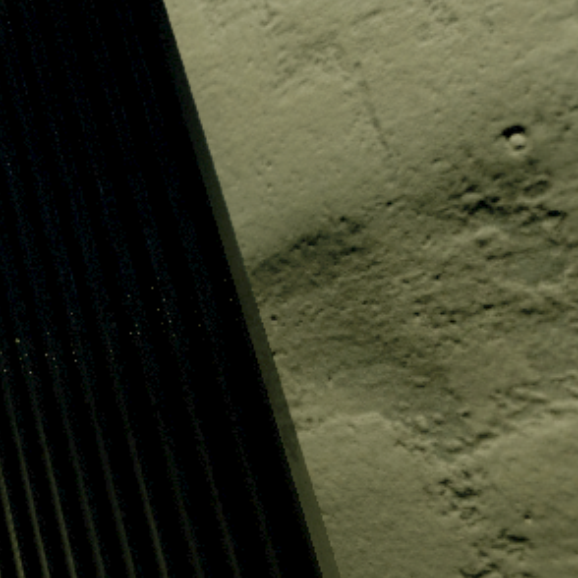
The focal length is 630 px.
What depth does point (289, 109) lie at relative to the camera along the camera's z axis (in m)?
0.95

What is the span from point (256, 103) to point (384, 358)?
423 millimetres

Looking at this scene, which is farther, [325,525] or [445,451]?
[325,525]

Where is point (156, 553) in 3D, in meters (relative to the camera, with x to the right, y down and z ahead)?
(-0.28, 0.54, 1.31)

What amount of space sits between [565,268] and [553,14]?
0.31 metres

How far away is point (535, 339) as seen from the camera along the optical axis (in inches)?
33.5

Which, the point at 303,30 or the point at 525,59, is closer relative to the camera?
the point at 525,59

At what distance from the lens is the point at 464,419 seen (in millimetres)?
882

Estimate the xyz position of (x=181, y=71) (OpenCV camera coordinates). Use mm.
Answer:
(-184, -368, 1025)

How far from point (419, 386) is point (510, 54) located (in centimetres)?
44

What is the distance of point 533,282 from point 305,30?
47cm

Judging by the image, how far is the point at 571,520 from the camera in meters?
0.85

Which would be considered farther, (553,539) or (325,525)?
(325,525)

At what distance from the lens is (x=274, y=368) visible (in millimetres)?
979

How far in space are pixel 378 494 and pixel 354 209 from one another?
39 cm

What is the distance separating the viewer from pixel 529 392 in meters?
0.85

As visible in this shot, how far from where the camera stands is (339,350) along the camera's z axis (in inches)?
36.8

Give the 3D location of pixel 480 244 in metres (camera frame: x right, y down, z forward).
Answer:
(0.23, -0.06, 0.87)

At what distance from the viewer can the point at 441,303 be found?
2.90ft

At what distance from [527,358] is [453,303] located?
105 mm

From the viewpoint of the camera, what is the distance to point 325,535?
37.8 inches
